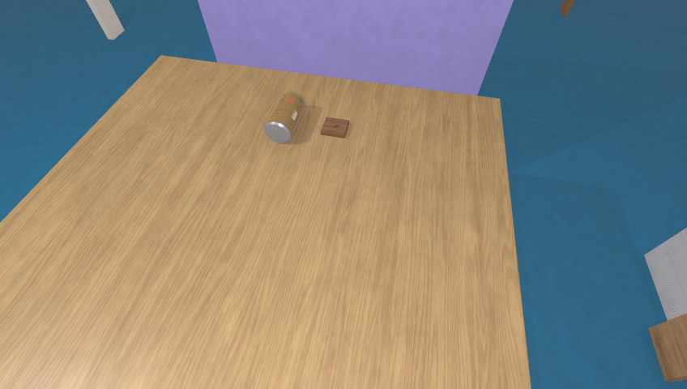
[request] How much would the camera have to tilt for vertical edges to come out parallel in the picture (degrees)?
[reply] 53
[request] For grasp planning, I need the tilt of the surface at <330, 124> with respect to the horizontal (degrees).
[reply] 0
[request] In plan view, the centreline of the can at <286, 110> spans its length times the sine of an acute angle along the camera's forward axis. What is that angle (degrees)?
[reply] 76
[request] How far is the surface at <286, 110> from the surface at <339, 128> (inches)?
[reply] 5
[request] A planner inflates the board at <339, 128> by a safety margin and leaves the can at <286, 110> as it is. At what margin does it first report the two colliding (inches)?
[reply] 2
